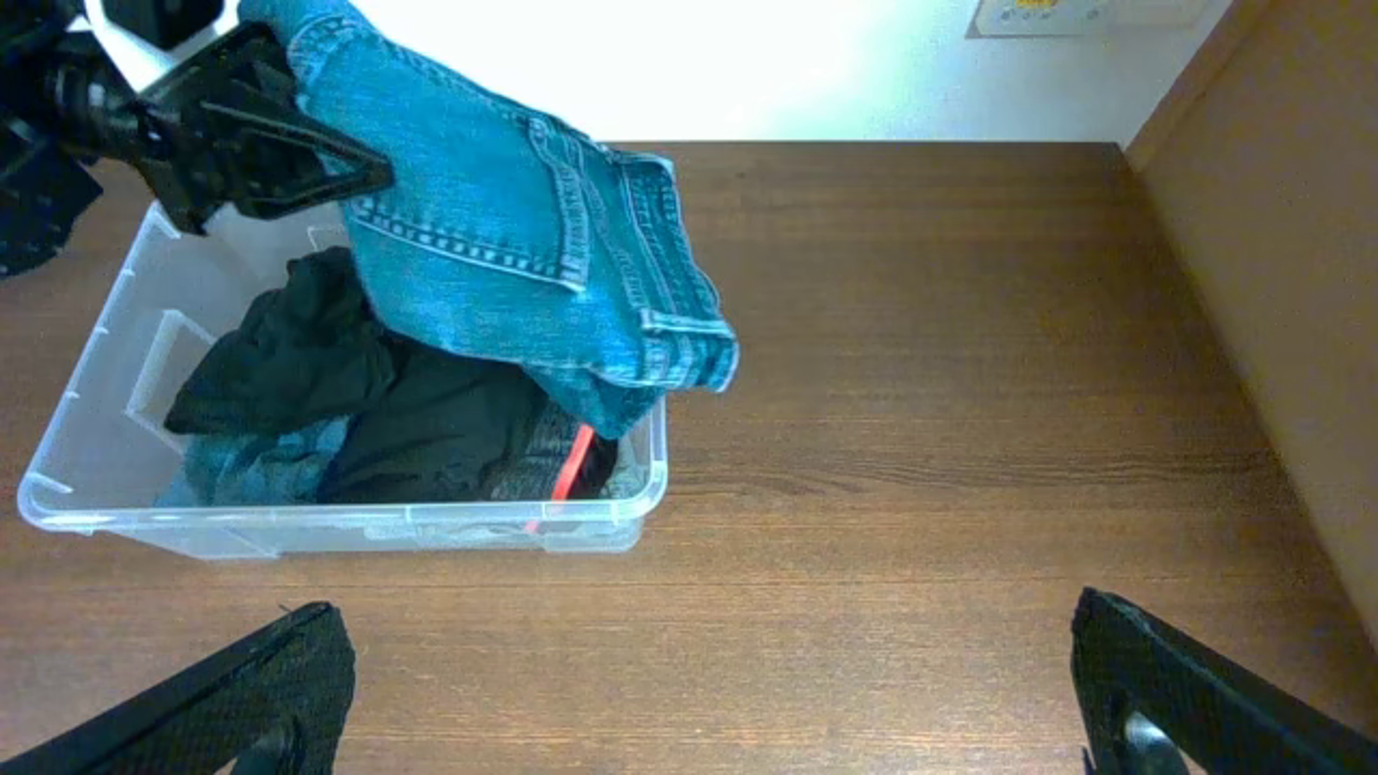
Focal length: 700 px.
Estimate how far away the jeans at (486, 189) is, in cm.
38.3
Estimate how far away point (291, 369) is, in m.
0.48
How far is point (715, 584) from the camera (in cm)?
53.2
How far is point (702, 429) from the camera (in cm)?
60.0
